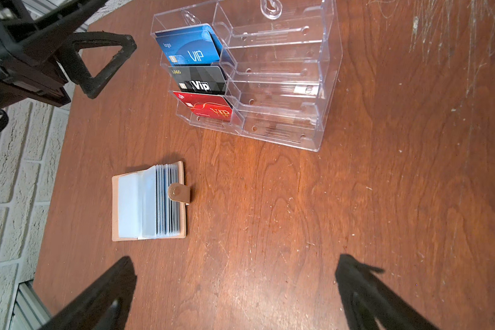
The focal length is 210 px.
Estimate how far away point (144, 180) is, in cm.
32.3
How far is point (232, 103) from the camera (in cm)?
24.3
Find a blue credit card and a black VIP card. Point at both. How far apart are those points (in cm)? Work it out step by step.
Blue credit card: pixel (187, 44), depth ≈ 22.2 cm
Black VIP card: pixel (197, 79), depth ≈ 24.5 cm
Offset in the image plane ≈ 2.8 cm
Depth offset = 24.5 − 22.2 = 2.3 cm
Total distance = √(offset in the image plane² + depth offset²) = √(2.8² + 2.3²) = 3.6 cm
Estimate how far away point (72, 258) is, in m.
0.466
